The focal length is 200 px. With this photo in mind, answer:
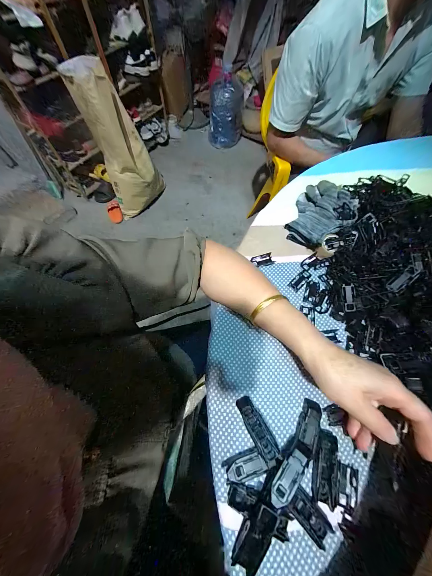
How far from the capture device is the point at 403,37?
54.1cm

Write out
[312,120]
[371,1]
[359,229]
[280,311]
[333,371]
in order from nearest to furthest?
[333,371] → [280,311] → [359,229] → [371,1] → [312,120]

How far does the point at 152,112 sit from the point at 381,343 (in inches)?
95.07

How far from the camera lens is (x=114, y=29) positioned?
1.387 metres

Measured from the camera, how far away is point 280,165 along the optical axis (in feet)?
2.690

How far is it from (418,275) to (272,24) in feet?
7.882

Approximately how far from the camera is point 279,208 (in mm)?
425

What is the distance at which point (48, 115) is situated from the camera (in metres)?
1.170

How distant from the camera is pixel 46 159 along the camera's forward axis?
1426 millimetres

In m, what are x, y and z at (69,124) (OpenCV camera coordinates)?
(-0.944, -1.053, 1.260)

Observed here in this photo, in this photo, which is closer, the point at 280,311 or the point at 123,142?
the point at 280,311

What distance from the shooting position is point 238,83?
201.2 centimetres

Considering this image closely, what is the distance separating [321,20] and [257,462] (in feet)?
3.197

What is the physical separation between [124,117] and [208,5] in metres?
1.531

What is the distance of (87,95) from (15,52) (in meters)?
0.380

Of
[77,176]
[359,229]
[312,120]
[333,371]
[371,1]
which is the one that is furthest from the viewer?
[77,176]

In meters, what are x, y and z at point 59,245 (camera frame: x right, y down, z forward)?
(-0.139, -0.038, 0.173)

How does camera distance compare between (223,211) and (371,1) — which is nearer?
(371,1)

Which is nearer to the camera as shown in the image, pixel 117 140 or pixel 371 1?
pixel 371 1

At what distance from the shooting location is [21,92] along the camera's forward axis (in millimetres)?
1080

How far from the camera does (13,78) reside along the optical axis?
3.373ft

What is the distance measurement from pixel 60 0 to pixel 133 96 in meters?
0.769

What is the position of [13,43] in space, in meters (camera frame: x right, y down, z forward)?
(-0.972, -1.174, 0.937)
